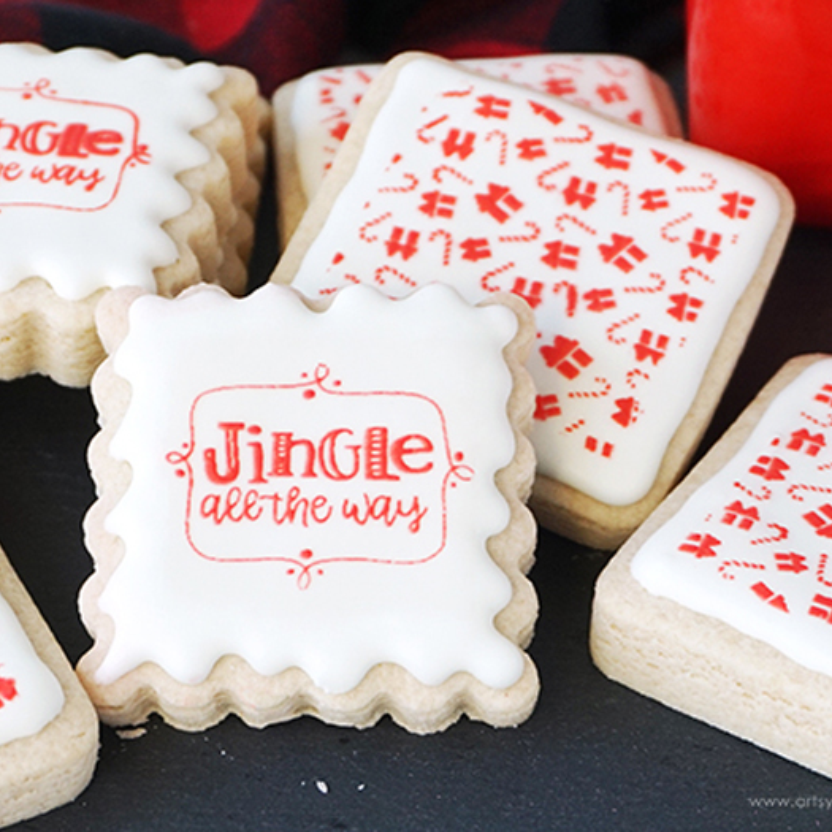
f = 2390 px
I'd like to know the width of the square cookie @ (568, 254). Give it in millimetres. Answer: 75 millimetres
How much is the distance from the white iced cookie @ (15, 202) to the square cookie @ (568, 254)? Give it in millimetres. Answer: 90 millimetres
